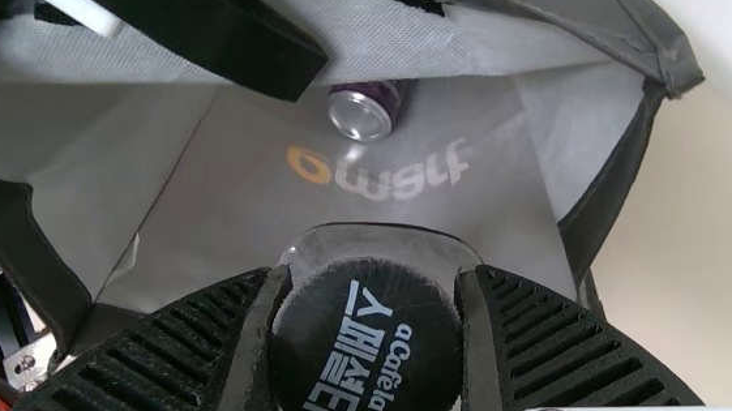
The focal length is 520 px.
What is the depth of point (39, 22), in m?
0.17
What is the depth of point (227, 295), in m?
0.11
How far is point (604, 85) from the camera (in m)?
0.17
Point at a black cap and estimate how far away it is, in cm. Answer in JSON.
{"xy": [364, 355], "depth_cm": 9.5}
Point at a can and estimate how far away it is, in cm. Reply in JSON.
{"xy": [360, 112], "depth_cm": 40.0}
